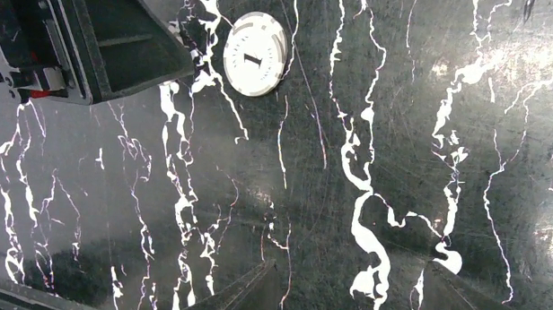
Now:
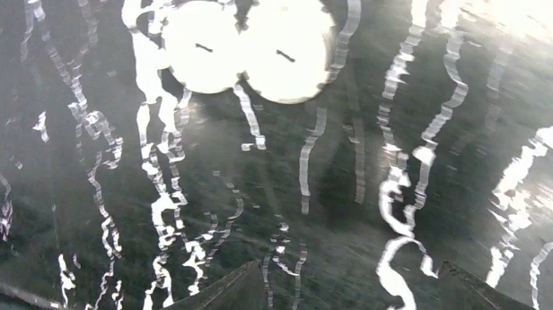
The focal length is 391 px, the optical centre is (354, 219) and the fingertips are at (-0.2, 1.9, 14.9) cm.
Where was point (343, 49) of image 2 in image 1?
[292, 46]
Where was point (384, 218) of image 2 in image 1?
[348, 178]
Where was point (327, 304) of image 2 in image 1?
[315, 273]
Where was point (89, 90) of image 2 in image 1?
[129, 123]
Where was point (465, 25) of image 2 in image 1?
[372, 5]
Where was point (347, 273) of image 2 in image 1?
[327, 238]
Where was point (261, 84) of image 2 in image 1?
[239, 84]
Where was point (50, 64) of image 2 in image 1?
[106, 110]
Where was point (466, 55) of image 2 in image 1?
[379, 26]
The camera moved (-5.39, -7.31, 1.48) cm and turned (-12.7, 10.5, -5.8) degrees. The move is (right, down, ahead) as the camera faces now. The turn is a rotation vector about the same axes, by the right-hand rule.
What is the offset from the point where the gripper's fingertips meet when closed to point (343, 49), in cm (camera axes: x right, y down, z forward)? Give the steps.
Match in image 1: (292, 46)
Lens distortion: small
With the camera's turn undone = (292, 46) rotated by (12.7, -10.5, 5.8) degrees = (227, -94)
Parallax in y = -94 − 49 = -143 px
Pixels from centre = -94 − 219 = -313 px
Depth = (focal length × move down − pixels from centre × move ahead) ÷ parallax = (391 × (-7.31) − (-313) × 1.48) ÷ (-143) = (-2858.21 − (-463.24)) ÷ (-143) = -2394.97 ÷ (-143) = 16.7 cm
Right of the camera = (x − centre x) × depth ÷ focal length = (343 − 354) × 16.7 ÷ 391 = -0.5 cm
Down from the camera = (y − centre y) × depth ÷ focal length = (49 − 219) × 16.7 ÷ 391 = -7.3 cm
Offset = (right, down, depth) − fingertips = (-0.5, -7.3, 16.7) − (-0.2, 1.9, 14.9) = (-0.3, -9.2, 1.8) cm
Between the fingers? no
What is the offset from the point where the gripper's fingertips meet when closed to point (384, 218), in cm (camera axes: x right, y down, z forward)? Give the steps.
Match in image 1: (348, 178)
Lens distortion: small
With the camera's turn undone = (348, 178) rotated by (12.7, -10.5, 5.8) degrees = (282, 81)
Parallax in y = 81 − 218 = -137 px
Pixels from centre = 81 − 219 = -138 px
Depth = (focal length × move down − pixels from centre × move ahead) ÷ parallax = (391 × (-7.31) − (-138) × 1.48) ÷ (-137) = (-2858.21 − (-204.24)) ÷ (-137) = -2653.97 ÷ (-137) = 19.4 cm
Right of the camera = (x − centre x) × depth ÷ focal length = (384 − 354) × 19.4 ÷ 391 = 1.5 cm
Down from the camera = (y − centre y) × depth ÷ focal length = (218 − 219) × 19.4 ÷ 391 = 0.0 cm
Offset = (right, down, depth) − fingertips = (1.5, 0.0, 19.4) − (-0.2, 1.9, 14.9) = (1.7, -1.9, 4.5) cm
Between the fingers? no
